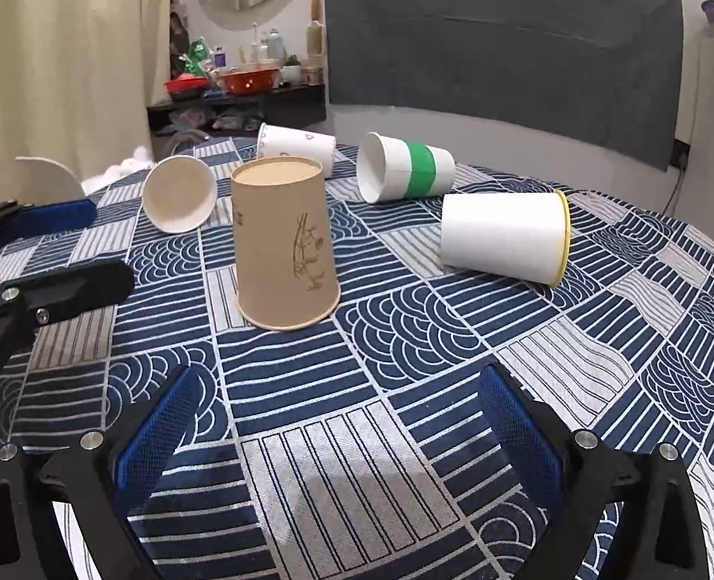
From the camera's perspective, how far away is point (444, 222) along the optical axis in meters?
0.229

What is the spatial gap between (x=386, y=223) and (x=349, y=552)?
269mm

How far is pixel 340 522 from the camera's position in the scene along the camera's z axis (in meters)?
0.115

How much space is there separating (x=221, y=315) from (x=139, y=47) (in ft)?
4.144

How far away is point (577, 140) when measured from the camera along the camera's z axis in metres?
0.794

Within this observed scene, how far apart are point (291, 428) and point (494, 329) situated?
0.443 feet

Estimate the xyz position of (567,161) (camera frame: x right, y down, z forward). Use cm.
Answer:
(63.7, -36.9, 84.3)

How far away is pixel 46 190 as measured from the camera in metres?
0.571

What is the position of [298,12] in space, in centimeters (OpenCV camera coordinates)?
(-18.6, -95.4, 89.4)

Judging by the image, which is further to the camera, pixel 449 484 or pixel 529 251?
pixel 529 251

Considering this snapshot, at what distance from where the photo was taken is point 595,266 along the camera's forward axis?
26.8 cm

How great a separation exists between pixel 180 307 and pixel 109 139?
1143mm

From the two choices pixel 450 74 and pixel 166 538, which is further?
pixel 450 74

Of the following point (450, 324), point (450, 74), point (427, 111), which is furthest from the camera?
point (427, 111)

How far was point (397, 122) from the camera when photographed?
1.015 meters

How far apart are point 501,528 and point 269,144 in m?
0.396

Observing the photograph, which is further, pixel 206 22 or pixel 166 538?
pixel 206 22

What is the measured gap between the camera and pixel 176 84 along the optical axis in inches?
37.69

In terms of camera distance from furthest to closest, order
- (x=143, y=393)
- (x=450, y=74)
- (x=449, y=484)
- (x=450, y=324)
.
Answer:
1. (x=450, y=74)
2. (x=450, y=324)
3. (x=143, y=393)
4. (x=449, y=484)

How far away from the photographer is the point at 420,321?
0.212 metres

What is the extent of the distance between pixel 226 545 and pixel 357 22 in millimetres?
1219

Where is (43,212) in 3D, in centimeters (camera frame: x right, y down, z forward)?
(-18.4, -4.3, 13.7)

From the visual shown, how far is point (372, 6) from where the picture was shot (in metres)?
0.812
